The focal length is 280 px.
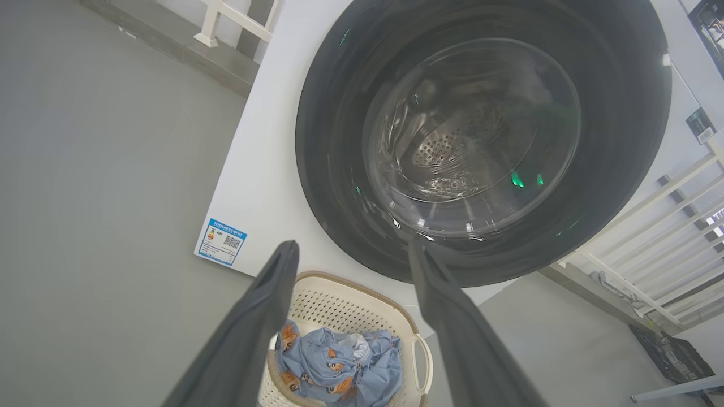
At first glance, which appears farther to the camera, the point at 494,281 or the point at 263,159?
the point at 494,281

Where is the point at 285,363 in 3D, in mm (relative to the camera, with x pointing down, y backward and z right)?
(268, -444, -121)

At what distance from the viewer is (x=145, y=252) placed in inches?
19.29

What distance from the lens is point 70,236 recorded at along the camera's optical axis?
0.438 metres

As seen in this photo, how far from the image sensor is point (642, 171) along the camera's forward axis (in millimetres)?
353

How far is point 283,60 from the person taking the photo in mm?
327

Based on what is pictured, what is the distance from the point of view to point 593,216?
41.2 cm

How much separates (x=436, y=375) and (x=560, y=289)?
3.963 feet

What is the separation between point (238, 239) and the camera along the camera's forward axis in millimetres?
486

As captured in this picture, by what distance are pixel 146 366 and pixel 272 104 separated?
40.6cm

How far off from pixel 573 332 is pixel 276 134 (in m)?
1.532

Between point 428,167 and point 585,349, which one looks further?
point 585,349

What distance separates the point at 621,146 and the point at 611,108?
0.185 ft

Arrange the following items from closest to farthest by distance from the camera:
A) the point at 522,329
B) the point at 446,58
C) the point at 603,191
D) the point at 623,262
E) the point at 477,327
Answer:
the point at 477,327
the point at 446,58
the point at 603,191
the point at 522,329
the point at 623,262

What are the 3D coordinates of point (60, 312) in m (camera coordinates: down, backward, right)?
(0.164, -0.368, -0.418)

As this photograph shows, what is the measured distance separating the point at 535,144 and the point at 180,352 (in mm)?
613

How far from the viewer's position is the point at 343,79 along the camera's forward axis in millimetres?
322

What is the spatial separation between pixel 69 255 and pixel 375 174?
494 millimetres

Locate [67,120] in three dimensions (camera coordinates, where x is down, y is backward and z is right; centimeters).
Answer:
(-16.0, -57.8, -63.3)

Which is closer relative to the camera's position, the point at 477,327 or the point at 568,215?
the point at 477,327

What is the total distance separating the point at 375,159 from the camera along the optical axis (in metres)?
0.416

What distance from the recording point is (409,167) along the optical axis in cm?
45.1

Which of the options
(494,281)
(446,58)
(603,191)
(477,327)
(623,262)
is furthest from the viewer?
(623,262)
